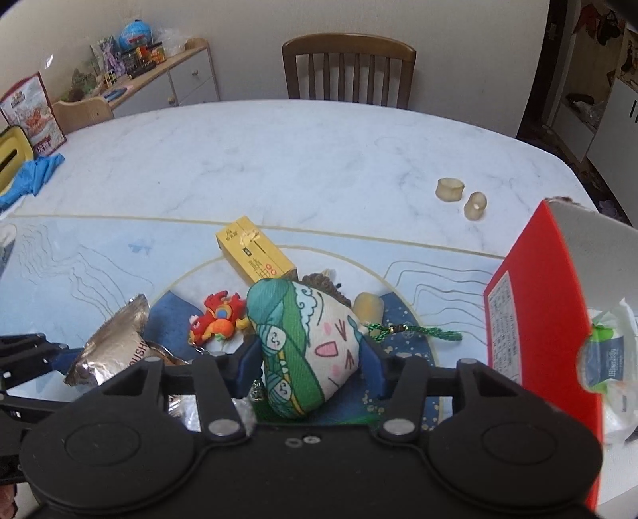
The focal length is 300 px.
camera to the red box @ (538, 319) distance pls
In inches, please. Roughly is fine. About 5 in.
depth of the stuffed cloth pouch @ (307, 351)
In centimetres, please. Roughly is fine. About 13 cm.
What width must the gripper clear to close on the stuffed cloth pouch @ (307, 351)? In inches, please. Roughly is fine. About 2 in.
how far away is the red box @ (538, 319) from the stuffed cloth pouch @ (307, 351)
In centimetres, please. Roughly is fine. About 14 cm.
